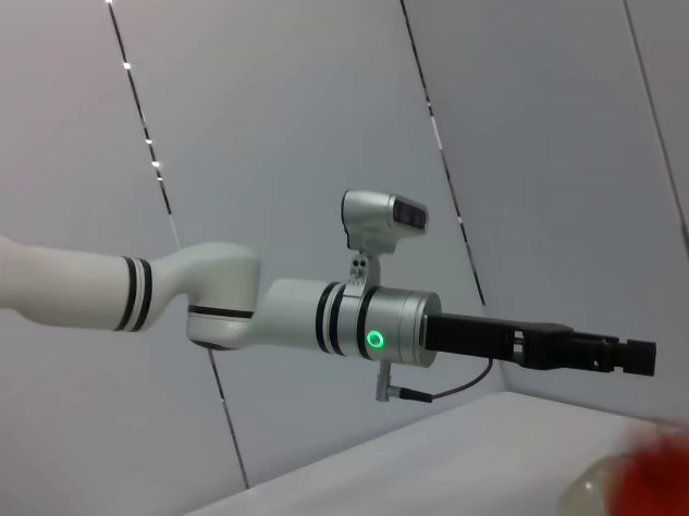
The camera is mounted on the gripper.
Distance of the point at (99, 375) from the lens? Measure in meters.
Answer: 0.841 meters.
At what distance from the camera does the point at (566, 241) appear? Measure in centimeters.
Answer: 77.2 centimeters.
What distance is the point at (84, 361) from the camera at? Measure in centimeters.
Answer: 83.7 centimeters.
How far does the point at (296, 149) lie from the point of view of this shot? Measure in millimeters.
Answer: 929 millimeters.
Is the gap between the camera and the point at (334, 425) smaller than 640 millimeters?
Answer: No.
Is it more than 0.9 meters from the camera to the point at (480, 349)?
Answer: No.
